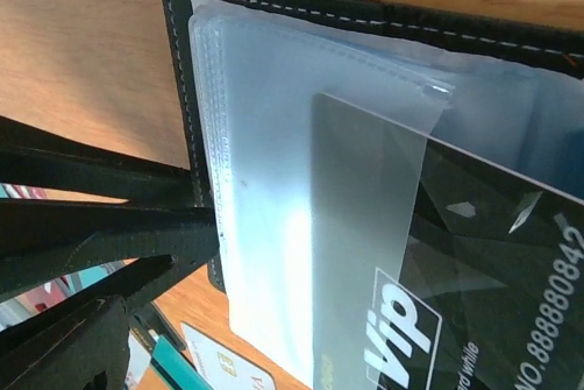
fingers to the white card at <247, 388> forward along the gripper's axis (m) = 0.059
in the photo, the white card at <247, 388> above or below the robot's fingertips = below
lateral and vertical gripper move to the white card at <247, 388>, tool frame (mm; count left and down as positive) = (19, 98)
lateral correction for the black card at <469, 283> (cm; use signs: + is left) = -2.5
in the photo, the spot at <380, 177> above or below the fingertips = above
